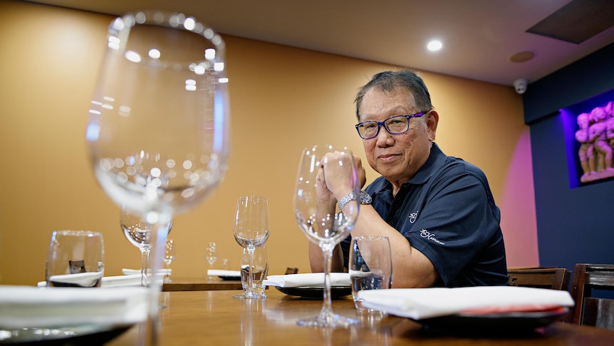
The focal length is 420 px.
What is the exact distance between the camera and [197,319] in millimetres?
666

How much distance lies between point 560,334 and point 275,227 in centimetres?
340

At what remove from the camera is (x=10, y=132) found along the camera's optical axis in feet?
10.6

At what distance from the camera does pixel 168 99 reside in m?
0.38

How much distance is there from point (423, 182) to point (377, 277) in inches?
29.4

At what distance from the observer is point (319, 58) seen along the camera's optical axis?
4336 mm

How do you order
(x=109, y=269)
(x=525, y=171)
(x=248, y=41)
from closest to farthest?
1. (x=109, y=269)
2. (x=248, y=41)
3. (x=525, y=171)

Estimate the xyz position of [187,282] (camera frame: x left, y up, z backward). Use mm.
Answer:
(677, -622, -2381)

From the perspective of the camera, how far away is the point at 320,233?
0.65 metres

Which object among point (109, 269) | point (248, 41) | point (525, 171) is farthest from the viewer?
point (525, 171)

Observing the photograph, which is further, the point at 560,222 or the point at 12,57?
the point at 560,222

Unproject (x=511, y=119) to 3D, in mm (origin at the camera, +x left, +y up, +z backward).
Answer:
(-2464, 645, -5066)

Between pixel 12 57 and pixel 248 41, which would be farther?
pixel 248 41

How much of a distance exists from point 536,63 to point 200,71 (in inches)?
197

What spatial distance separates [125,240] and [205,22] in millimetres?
2004

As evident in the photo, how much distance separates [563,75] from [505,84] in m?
0.65

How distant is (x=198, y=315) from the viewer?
0.71 meters

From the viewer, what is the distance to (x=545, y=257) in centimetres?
465

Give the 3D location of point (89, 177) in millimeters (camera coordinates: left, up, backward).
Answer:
(1741, -40, -3357)

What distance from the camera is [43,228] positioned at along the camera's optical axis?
3203 millimetres

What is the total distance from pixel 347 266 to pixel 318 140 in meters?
2.62

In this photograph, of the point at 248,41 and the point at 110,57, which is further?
the point at 248,41

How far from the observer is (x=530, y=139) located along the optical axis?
5059 millimetres
